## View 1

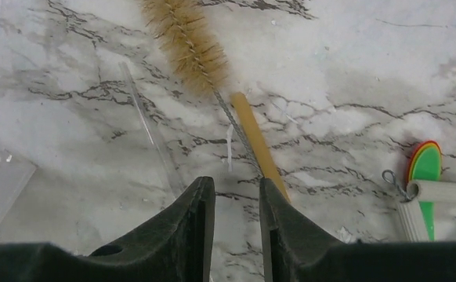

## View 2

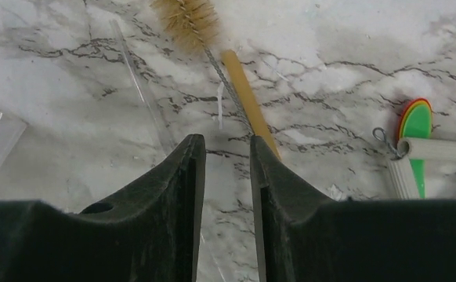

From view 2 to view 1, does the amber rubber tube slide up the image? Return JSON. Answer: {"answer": "no"}
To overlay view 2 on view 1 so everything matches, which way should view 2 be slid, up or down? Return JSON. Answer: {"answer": "down"}
